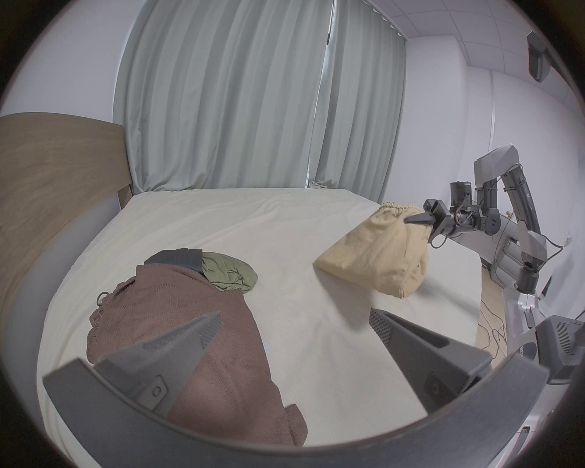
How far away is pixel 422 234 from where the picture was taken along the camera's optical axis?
250 millimetres

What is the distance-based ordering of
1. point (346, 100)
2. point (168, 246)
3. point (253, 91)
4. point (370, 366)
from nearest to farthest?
point (370, 366) < point (168, 246) < point (253, 91) < point (346, 100)

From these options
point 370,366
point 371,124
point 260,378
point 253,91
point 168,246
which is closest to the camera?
point 260,378

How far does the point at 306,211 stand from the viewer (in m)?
0.853

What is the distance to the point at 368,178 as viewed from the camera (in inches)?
71.97

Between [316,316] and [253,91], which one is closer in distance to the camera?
[316,316]

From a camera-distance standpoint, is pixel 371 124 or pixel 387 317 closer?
pixel 387 317

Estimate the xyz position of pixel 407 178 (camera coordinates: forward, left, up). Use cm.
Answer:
(174.1, -152.6, 73.6)

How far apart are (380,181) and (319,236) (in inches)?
72.99

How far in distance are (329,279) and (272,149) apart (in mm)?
1145

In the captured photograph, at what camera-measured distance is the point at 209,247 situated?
17.22 inches

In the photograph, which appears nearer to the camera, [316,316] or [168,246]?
[316,316]

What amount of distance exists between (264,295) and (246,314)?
3.14 inches

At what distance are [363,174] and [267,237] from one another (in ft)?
5.533

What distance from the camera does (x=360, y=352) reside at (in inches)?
9.06

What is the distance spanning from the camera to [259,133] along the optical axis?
106.1 cm

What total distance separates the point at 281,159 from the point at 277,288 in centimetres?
118.4

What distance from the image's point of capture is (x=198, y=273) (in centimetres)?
28.6

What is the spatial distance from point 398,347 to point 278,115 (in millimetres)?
1398

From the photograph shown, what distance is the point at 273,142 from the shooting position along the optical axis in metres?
1.147

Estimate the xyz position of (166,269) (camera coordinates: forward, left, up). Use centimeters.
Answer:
(25.2, 24.5, -6.9)

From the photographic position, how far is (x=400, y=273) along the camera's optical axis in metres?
0.227

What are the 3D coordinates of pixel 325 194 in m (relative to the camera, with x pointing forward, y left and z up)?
(1.329, -0.283, 0.343)
